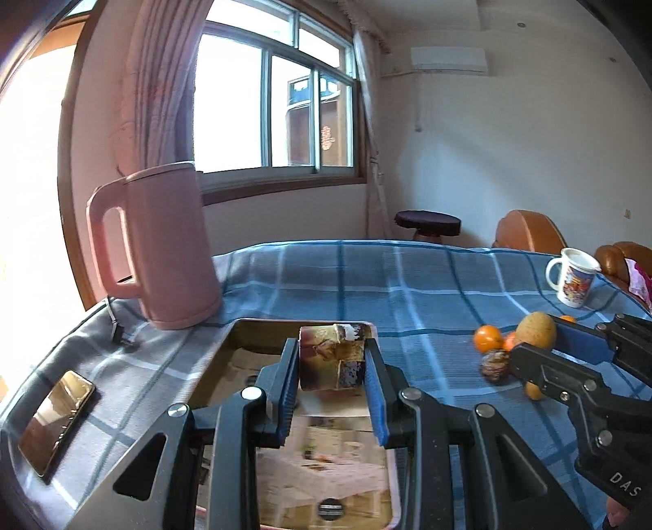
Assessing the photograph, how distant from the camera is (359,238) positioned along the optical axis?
8.123ft

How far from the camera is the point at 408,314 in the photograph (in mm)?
338

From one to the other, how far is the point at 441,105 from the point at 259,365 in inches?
108.85

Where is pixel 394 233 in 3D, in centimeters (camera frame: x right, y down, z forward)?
(69.9, -49.8, 255.0)

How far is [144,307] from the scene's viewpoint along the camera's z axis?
300 mm

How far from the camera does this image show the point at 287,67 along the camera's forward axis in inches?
50.49

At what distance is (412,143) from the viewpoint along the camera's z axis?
223.7 cm

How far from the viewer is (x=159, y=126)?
25.02 inches

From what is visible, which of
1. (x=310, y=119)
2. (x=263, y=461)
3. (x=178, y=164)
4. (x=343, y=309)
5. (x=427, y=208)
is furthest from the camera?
(x=427, y=208)

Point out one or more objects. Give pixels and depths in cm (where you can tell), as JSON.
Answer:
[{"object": "label-wrapped cylindrical jar", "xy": [332, 356], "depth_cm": 10.6}, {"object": "phone", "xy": [57, 420]}, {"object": "tin", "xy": [228, 346], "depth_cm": 23.7}, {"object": "dark wrinkled fruit", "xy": [494, 365], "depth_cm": 20.7}]

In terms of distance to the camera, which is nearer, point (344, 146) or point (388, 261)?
point (388, 261)

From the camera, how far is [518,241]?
119.9 centimetres

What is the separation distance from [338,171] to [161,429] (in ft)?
7.373

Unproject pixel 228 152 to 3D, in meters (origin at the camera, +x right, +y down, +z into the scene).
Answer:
(-0.550, -0.712, 1.176)

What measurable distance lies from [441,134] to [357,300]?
8.200 ft

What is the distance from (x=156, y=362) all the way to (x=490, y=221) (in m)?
2.720

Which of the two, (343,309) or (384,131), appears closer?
(343,309)

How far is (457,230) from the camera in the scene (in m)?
1.948
